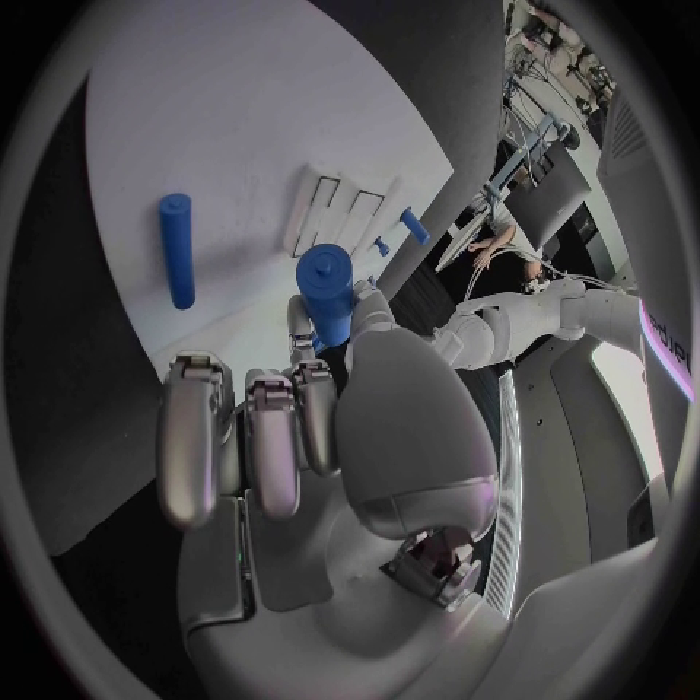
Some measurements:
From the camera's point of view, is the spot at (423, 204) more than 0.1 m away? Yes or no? Yes
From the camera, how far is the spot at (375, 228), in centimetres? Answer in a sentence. In this image, the depth of the spot at (375, 228) is roughly 20.2 cm.
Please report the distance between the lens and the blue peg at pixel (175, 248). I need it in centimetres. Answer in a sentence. The z-distance from the camera to the blue peg at pixel (175, 248) is 6.0 cm.
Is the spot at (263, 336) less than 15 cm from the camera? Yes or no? No
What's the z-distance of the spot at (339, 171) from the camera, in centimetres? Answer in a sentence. From where the picture was taken, the spot at (339, 171) is about 11.5 cm away.
